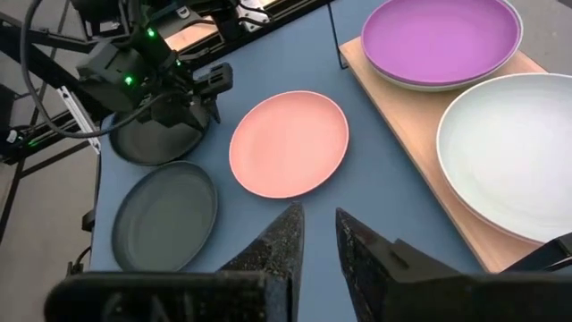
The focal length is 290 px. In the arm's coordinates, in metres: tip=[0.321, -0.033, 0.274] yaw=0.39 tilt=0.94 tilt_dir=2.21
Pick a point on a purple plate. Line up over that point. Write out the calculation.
Purple plate: pixel (438, 43)
Going straight down, the gripper lands at: (374, 295)
Gap right in the picture: about 0.145 m
Gap up in the picture: about 0.325 m
Picture right, in the arm's axes = (cos(yaw), sin(yaw)) = (cos(0.39), sin(0.39)) = (0.925, 0.380)
Picture up, in the arm's axes = (-sin(yaw), cos(yaw)) = (-0.380, 0.925)
Move = gap right * picture right + gap up * picture up = 0.145 * (0.925, 0.380) + 0.325 * (-0.380, 0.925) = (0.011, 0.356) m
Target = tip + move = (0.321, -0.033) + (0.011, 0.356) = (0.332, 0.323) m
Distance to move = sqrt(0.011^2 + 0.356^2) = 0.356 m
Lined up to begin with (within 0.02 m)? 0.356 >= 0.02, so no
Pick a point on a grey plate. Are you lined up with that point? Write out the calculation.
Grey plate: pixel (167, 209)
Going straight down, the gripper lands at: (374, 295)
Gap right in the picture: about -0.311 m
Gap up in the picture: about 0.140 m
Picture right, in the arm's axes = (cos(yaw), sin(yaw)) = (cos(0.39), sin(0.39)) = (0.925, 0.380)
Picture up, in the arm's axes = (-sin(yaw), cos(yaw)) = (-0.380, 0.925)
Move = gap right * picture right + gap up * picture up = -0.311 * (0.925, 0.380) + 0.140 * (-0.380, 0.925) = (-0.341, 0.011) m
Target = tip + move = (0.321, -0.033) + (-0.341, 0.011) = (-0.020, -0.022) m
Distance to move = sqrt((-0.341)^2 + 0.011^2) = 0.341 m
Lined up (within 0.02 m)? 0.341 >= 0.02, so no
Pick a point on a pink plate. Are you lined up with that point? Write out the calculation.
Pink plate: pixel (290, 137)
Going straight down, the gripper lands at: (374, 295)
Gap right in the picture: about -0.096 m
Gap up in the picture: about 0.238 m
Picture right, in the arm's axes = (cos(yaw), sin(yaw)) = (cos(0.39), sin(0.39)) = (0.925, 0.380)
Picture up, in the arm's axes = (-sin(yaw), cos(yaw)) = (-0.380, 0.925)
Move = gap right * picture right + gap up * picture up = -0.096 * (0.925, 0.380) + 0.238 * (-0.380, 0.925) = (-0.179, 0.184) m
Target = tip + move = (0.321, -0.033) + (-0.179, 0.184) = (0.142, 0.151) m
Distance to move = sqrt((-0.179)^2 + 0.184^2) = 0.257 m
Lined up (within 0.02 m)? 0.257 >= 0.02, so no
